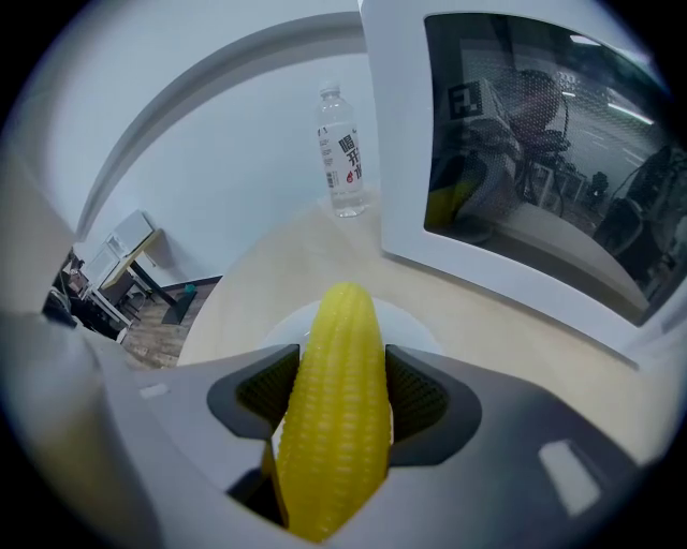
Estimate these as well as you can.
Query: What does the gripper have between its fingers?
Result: It is holding a yellow corn cob.
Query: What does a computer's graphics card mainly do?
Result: It mainly processes and renders the images shown on a screen.
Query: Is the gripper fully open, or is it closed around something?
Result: Closed around something
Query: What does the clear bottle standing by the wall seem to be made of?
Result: It seems to be made of clear plastic.
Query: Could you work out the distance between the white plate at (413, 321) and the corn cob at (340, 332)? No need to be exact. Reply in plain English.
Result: Approximately 7 centimeters.
